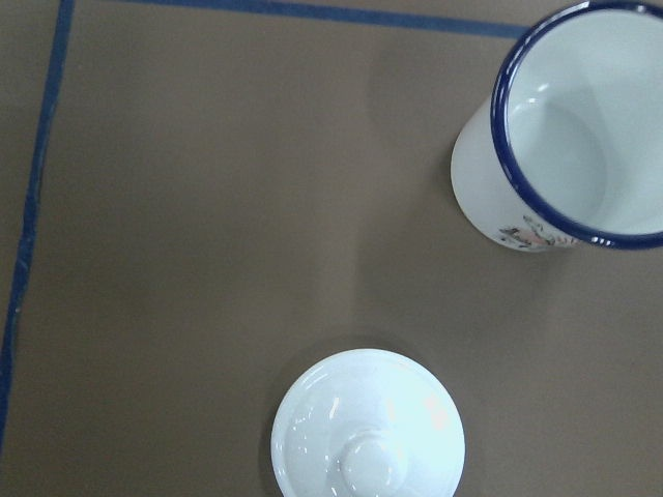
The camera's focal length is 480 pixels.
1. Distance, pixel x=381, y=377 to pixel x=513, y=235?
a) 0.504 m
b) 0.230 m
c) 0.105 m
c
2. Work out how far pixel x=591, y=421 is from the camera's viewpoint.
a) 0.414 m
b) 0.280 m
b
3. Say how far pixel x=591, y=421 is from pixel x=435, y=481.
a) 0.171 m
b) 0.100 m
b
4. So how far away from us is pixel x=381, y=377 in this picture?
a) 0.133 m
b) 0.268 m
b
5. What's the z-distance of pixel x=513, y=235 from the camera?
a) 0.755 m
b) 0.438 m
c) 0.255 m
c
